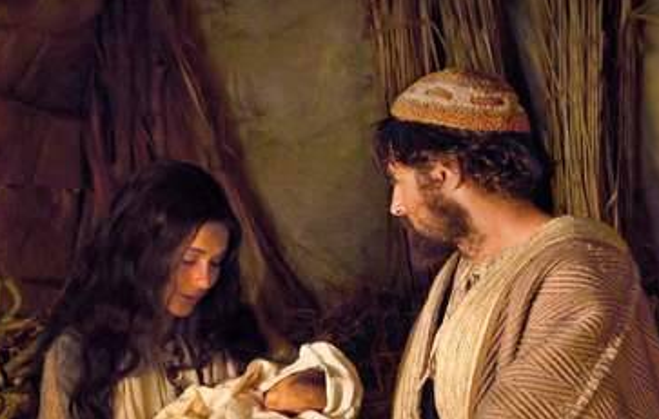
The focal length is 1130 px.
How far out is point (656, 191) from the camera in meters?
3.65

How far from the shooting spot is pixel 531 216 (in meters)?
2.48

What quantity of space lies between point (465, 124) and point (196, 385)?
88 cm

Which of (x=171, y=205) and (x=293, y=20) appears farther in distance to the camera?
(x=293, y=20)

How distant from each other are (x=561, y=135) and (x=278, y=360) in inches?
49.0

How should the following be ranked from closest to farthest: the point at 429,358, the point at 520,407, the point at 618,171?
the point at 520,407 < the point at 429,358 < the point at 618,171

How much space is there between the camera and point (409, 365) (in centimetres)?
263

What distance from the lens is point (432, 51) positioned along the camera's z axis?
371 cm

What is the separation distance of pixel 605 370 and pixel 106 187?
2.43 meters

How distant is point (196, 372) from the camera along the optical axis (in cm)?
277

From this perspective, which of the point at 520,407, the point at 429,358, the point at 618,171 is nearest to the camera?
the point at 520,407

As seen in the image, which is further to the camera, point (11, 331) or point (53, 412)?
point (11, 331)

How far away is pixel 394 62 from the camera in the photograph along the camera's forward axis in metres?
3.77

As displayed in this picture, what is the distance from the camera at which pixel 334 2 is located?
3.96m

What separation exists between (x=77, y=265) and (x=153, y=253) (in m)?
0.30

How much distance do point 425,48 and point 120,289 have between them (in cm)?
150

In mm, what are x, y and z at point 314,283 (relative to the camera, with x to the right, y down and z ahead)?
(-53, 273, 4112)

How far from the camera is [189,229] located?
8.64 ft

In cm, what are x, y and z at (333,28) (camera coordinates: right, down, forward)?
(1, -64, 398)

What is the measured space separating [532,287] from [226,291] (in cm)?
87

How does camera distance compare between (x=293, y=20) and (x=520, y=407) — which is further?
(x=293, y=20)

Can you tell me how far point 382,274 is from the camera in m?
4.05

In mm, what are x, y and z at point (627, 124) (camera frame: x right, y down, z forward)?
(944, -270, 3585)
